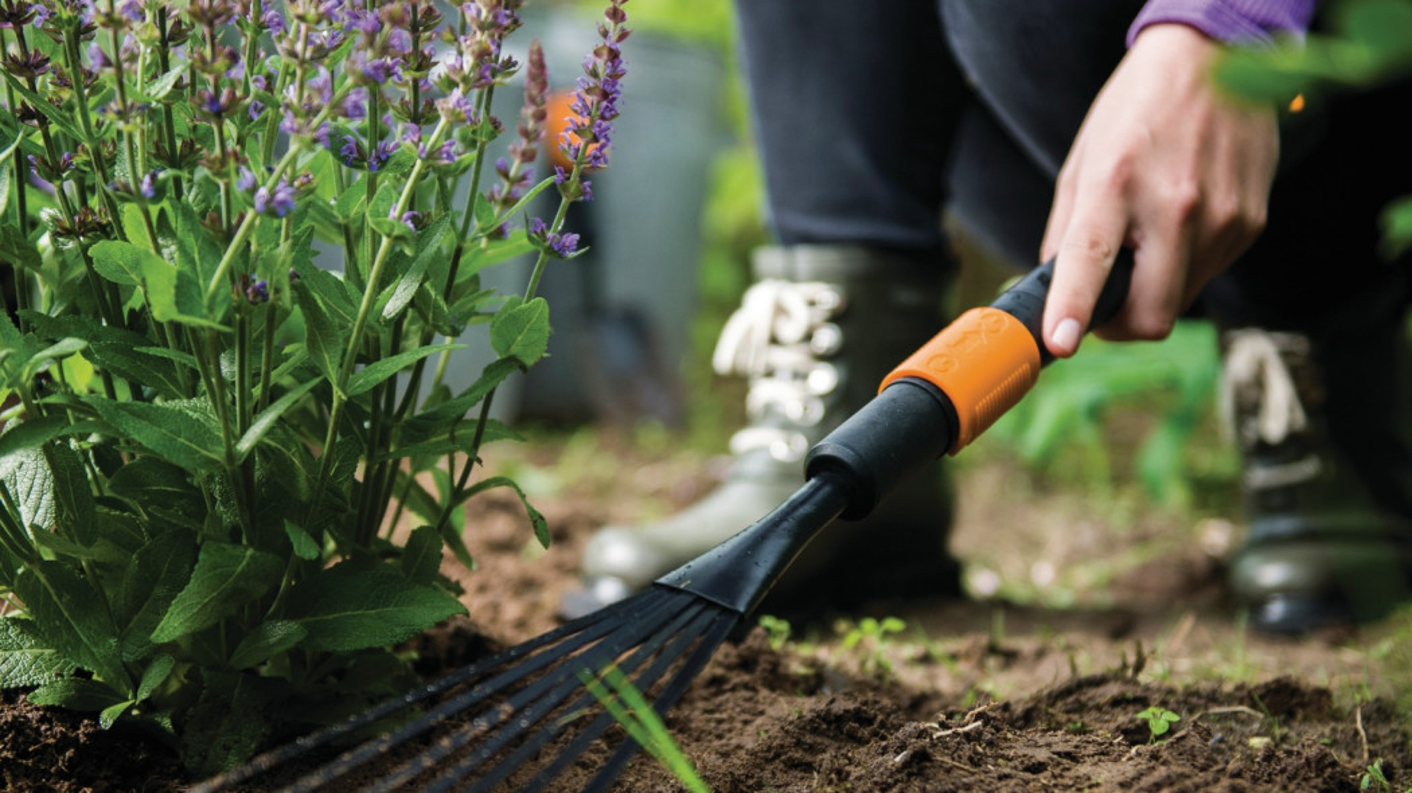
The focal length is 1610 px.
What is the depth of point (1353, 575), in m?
0.89
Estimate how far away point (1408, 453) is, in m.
0.96
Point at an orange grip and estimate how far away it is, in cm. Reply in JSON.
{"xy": [976, 367], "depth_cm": 62.8}
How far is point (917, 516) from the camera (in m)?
0.93
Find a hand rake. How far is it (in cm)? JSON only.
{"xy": [689, 600], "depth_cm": 56.4}
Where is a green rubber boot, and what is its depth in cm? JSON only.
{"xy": [790, 409], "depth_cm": 90.3}
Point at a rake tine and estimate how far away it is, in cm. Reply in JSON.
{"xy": [398, 703], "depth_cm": 52.3}
